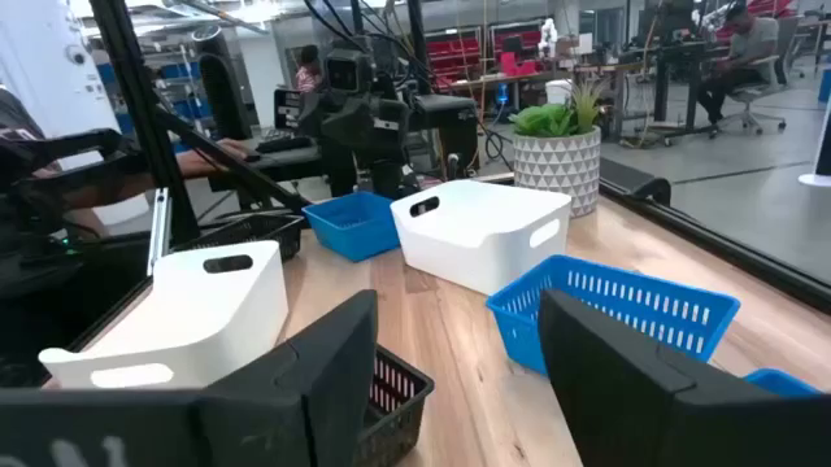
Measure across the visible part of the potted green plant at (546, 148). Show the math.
Real size ≈ 12.4 cm
Opposite edges: (514, 147), (599, 150)
Size in the image = √((599 − 514)² + (150 − 147)²) = 85 px
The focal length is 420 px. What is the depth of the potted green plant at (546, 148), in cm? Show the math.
Distance = focal length × real size / size in the image = 420 × 12.4 / 85 = 61.3 cm
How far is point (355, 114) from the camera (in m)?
0.535
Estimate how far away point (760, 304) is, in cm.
37.5
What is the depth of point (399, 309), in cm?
44.2
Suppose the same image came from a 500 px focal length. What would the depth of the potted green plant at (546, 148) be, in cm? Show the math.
Distance = focal length × real size / size in the image = 500 × 12.4 / 85 = 72.9 cm
